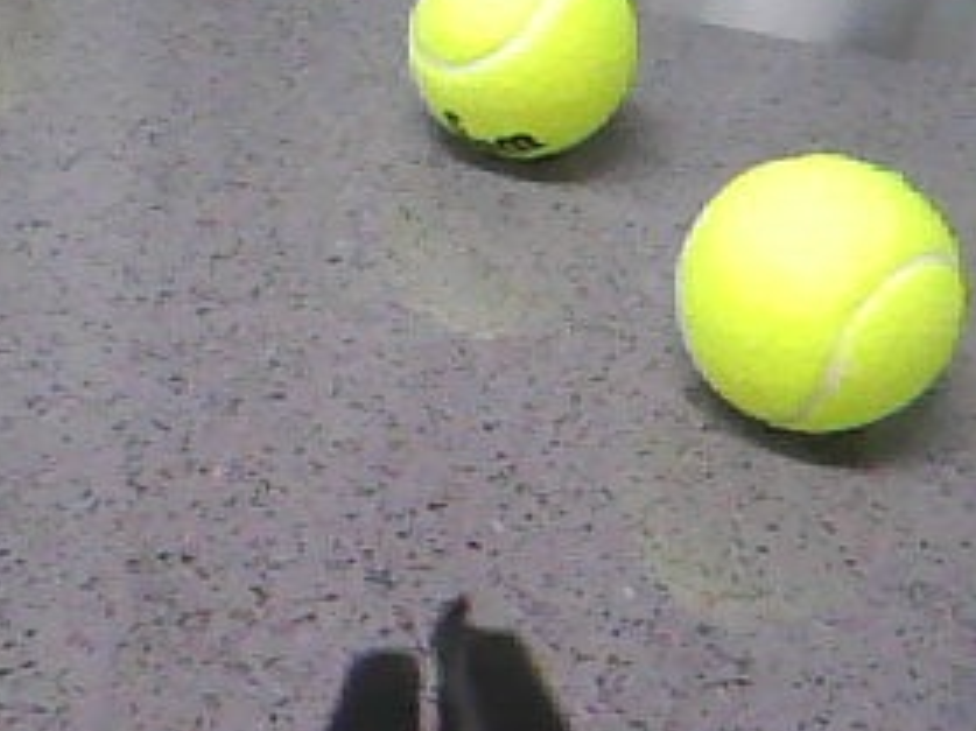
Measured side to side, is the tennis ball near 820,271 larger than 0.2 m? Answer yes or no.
No
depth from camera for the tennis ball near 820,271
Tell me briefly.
The camera sees the tennis ball near 820,271 at a depth of 0.390 m.
